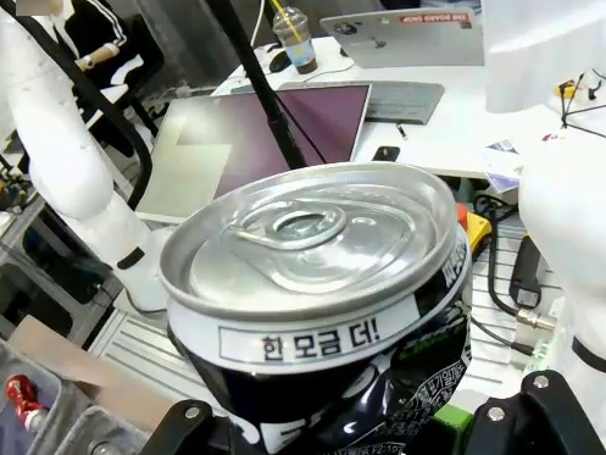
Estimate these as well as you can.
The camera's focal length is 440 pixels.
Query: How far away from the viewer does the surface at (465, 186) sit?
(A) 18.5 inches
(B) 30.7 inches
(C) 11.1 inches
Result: (B)
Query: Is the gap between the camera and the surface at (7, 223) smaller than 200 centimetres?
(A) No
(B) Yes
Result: (B)
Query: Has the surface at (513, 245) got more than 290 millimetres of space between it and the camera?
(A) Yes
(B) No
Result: (A)
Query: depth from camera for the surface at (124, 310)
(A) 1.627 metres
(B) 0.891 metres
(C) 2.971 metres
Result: (B)
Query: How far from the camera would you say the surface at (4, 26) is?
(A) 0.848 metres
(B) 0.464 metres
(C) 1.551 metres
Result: (B)
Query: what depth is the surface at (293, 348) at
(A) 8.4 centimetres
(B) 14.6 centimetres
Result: (A)
